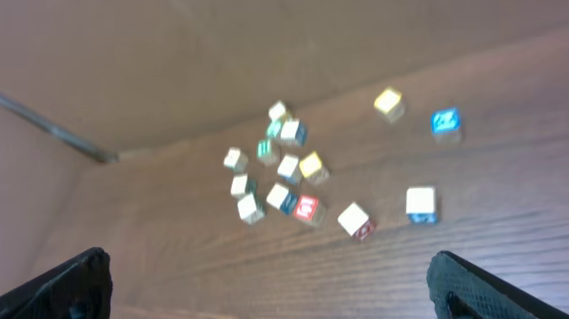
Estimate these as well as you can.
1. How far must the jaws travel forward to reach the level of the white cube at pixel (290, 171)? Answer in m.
Around 0.364 m forward.
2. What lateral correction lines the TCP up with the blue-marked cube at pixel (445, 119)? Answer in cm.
Something like 20.9 cm right.
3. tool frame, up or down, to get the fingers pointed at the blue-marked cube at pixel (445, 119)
Go down.
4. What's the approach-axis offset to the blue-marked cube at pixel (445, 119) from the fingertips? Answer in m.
Approximately 0.309 m.
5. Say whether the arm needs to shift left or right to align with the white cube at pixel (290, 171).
Looks like right.
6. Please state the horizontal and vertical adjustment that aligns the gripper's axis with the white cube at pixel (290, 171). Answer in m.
It's 0.018 m right and 0.167 m down in the gripper's frame.
